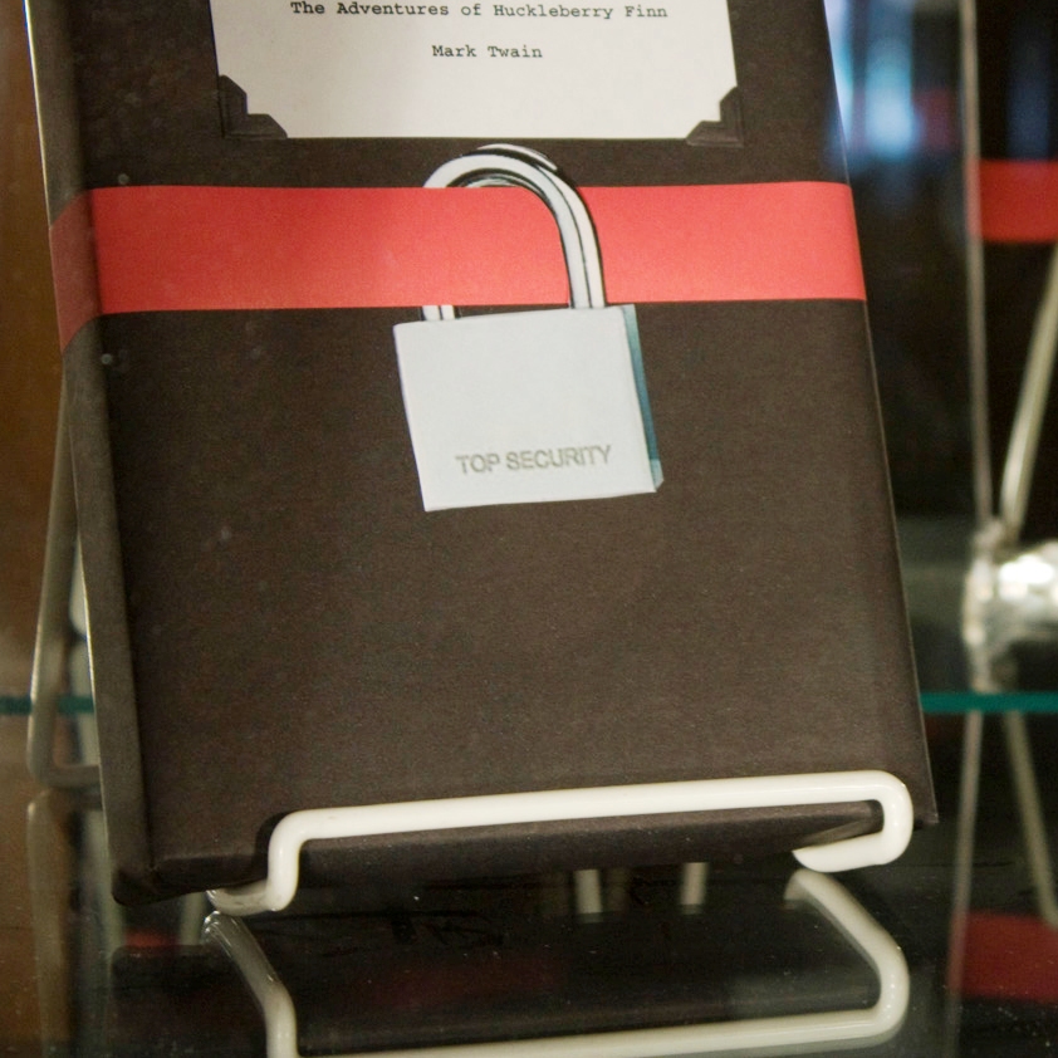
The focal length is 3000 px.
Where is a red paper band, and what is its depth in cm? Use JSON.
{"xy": [442, 244], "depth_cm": 56.5}
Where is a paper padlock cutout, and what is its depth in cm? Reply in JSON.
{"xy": [529, 375], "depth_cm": 56.3}
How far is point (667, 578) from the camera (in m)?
0.564
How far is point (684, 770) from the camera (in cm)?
55.4
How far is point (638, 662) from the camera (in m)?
0.558
